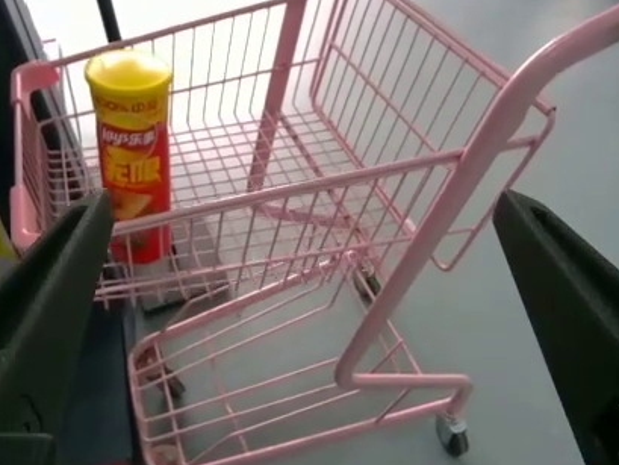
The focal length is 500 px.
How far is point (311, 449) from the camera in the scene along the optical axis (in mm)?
991

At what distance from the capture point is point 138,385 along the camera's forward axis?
93.5cm

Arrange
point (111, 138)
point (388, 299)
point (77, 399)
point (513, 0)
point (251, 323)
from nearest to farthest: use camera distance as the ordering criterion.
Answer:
point (111, 138) < point (388, 299) < point (77, 399) < point (251, 323) < point (513, 0)

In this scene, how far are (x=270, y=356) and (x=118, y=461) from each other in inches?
14.66

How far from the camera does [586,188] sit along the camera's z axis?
160.2 centimetres

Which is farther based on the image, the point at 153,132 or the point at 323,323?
the point at 323,323

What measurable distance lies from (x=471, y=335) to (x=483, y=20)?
1.78 m

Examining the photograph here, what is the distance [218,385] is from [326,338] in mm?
261

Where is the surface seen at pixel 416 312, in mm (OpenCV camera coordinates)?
(248, 188, 1209)

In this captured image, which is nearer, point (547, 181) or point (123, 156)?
point (123, 156)

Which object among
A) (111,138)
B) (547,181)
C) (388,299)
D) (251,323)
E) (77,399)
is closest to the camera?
(111,138)

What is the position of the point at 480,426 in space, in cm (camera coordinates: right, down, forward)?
(34.0, 38.9, 105.1)

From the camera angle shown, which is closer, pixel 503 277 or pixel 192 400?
pixel 192 400

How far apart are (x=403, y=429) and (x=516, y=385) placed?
27.5 cm

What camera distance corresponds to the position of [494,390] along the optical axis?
3.639 feet

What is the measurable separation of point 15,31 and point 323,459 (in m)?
0.88

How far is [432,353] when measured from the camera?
1148mm

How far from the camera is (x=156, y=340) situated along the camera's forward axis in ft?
3.30

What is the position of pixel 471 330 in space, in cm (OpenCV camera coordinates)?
(36.6, 22.5, 119.0)

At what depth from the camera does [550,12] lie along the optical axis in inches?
97.34

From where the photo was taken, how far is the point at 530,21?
7.894 ft

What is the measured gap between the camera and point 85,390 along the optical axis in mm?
915

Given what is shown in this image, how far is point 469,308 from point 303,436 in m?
0.51
